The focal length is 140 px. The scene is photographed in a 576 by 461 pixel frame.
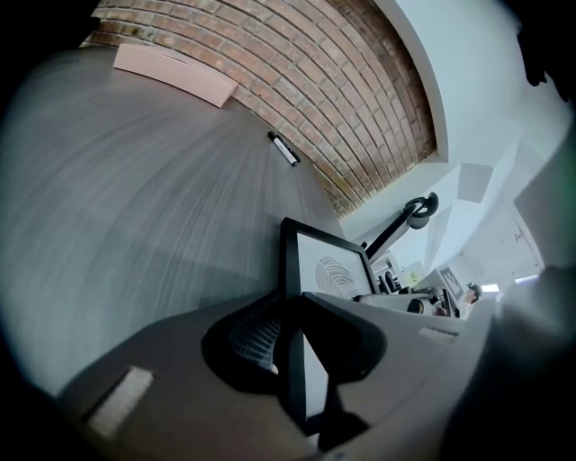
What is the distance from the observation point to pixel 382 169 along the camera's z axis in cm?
66.4

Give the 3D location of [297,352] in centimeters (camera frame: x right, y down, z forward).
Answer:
(0.5, 9.9, 8.6)

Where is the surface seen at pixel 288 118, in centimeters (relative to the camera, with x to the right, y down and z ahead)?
(-0.8, -43.2, 45.0)

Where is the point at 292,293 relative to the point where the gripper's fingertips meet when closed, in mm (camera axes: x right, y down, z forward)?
(-6, 4, 3)

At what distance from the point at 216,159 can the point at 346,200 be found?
0.823 m

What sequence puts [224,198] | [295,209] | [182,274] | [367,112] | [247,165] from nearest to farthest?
[182,274] < [224,198] < [247,165] < [295,209] < [367,112]

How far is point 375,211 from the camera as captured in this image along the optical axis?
76.9 cm

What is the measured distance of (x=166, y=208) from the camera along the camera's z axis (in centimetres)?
8.0

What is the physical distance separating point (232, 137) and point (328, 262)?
9.99 inches

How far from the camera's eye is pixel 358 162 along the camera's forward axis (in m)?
0.626

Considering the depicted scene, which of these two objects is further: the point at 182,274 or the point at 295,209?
the point at 295,209

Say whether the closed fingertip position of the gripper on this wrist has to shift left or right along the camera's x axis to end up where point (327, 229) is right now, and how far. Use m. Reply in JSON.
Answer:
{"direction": "right", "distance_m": 0.066}

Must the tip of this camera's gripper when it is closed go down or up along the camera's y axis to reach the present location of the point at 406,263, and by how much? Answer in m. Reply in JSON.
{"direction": "down", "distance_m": 0.514}

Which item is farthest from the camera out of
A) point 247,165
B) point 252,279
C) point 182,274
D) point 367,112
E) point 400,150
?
point 400,150

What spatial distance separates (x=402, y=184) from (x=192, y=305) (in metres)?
1.021

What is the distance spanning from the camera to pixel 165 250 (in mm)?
68

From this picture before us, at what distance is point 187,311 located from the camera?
0.061 meters

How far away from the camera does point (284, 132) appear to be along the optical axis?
19.51 inches

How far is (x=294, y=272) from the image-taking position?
0.124m

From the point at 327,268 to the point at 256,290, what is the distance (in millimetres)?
80

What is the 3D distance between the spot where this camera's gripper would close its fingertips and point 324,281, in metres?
0.037

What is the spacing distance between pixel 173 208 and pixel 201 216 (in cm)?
2.3

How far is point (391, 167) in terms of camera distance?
0.655 m

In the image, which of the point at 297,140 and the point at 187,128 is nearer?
the point at 187,128

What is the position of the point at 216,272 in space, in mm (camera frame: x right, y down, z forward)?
(-52, 31, 86)

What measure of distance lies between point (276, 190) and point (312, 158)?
492mm

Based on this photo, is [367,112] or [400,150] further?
[400,150]
